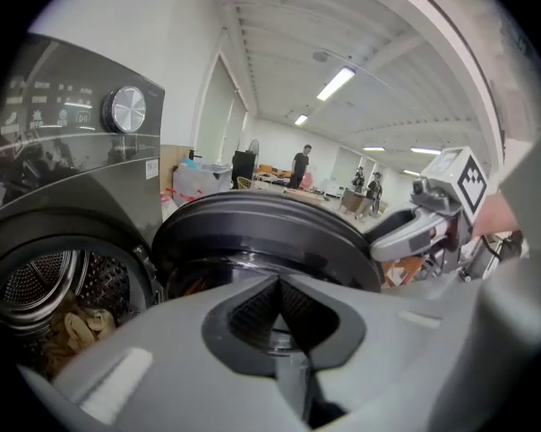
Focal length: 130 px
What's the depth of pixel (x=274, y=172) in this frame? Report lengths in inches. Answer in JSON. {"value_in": 208.6}
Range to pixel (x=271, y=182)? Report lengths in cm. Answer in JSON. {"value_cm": 491.2}
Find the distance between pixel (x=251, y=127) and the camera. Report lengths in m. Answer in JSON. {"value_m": 4.755}
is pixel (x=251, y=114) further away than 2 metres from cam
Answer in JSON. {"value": true}
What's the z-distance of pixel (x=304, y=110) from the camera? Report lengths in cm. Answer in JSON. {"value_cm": 339.4}
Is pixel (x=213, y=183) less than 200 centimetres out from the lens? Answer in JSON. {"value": true}
